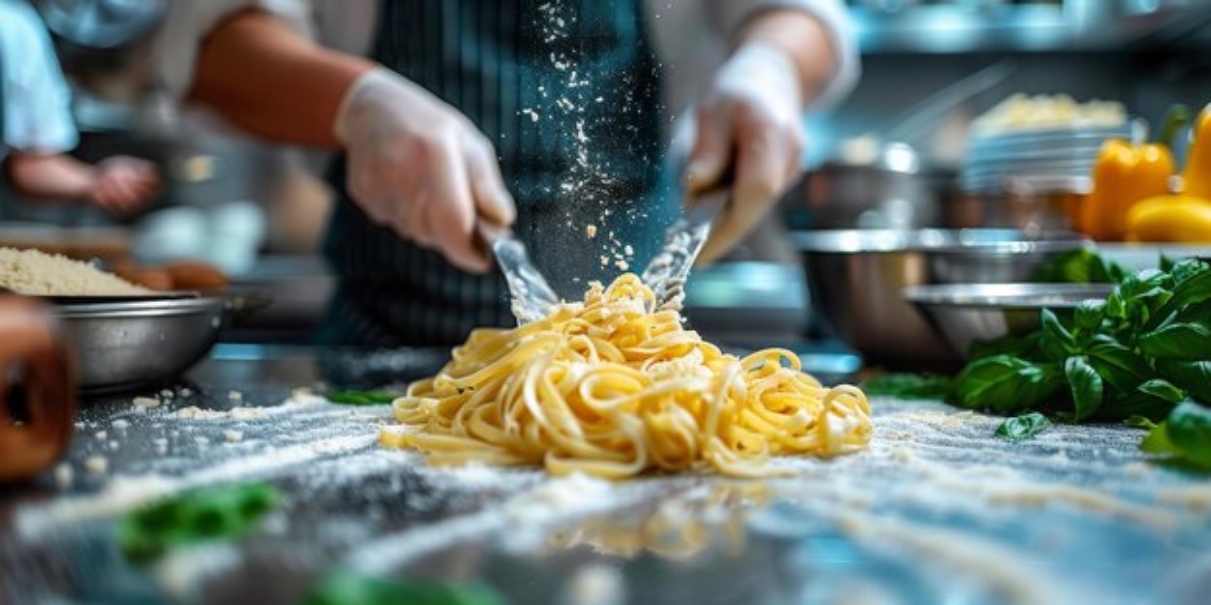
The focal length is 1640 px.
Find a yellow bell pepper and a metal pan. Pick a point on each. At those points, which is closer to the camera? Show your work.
Yellow bell pepper: pixel (1122, 184), depth ~ 133.3 cm
Metal pan: pixel (142, 337), depth ~ 101.0 cm
Comparison: 101.0 < 133.3
Closer: metal pan
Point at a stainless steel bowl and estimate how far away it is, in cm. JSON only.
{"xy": [904, 263], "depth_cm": 123.6}
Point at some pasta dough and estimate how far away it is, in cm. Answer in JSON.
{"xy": [623, 399], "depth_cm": 88.6}
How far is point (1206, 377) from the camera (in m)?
0.939
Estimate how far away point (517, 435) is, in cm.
88.9
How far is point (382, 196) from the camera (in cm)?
130.4
